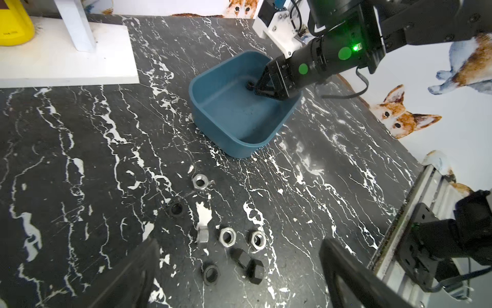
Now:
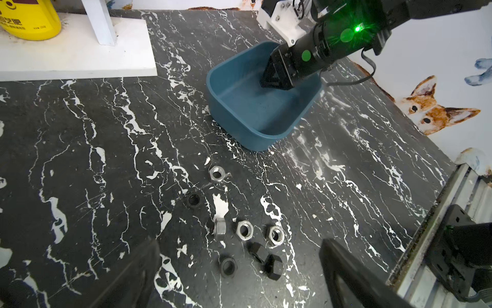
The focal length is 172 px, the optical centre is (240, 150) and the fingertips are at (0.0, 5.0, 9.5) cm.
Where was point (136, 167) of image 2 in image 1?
[116, 178]
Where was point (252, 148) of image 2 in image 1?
[235, 156]
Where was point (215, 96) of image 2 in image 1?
[197, 105]
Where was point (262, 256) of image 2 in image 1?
[244, 261]
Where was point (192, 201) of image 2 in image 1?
[175, 210]
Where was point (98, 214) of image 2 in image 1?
[75, 228]
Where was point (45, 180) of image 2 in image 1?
[17, 195]
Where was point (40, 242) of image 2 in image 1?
[11, 260]
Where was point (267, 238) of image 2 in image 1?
[250, 243]
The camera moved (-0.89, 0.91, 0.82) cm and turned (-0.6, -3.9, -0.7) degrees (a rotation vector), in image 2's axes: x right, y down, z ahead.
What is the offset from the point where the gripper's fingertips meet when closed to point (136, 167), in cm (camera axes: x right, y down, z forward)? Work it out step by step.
Match in image 1: (116, 178)
Lens distortion: small
Corrected for the turn = (116, 178) rotated by (0.6, 3.9, 0.7) degrees = (133, 174)
Shift in y = 174 - 167 = 7 px, too small to triangulate
Depth ~ 24.6 cm
Right of the camera = (x - centre x) * depth / focal length = (136 - 240) * 24.6 / 172 = -14.9 cm
Down from the camera = (y - centre y) * depth / focal length = (167 - 150) * 24.6 / 172 = 2.4 cm
From the fingertips = (right, down, depth) - fingertips = (-14.9, 2.4, 24.6) - (0.0, 5.0, 9.5) = (-14.9, -2.6, 15.1) cm
Between the fingers? no
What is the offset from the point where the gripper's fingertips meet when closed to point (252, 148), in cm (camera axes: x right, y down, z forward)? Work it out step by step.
Match in image 1: (235, 156)
Lens distortion: small
Corrected for the turn = (235, 156) rotated by (0.6, 3.9, 0.7) degrees = (247, 154)
Shift in y = 154 - 148 = 6 px, too small to triangulate
Depth ~ 29.4 cm
Right of the camera = (x - centre x) * depth / focal length = (252 - 240) * 29.4 / 172 = 2.1 cm
Down from the camera = (y - centre y) * depth / focal length = (148 - 150) * 29.4 / 172 = -0.3 cm
From the fingertips = (right, down, depth) - fingertips = (2.1, -0.3, 29.4) - (0.0, 5.0, 9.5) = (2.1, -5.3, 19.9) cm
Between the fingers? no
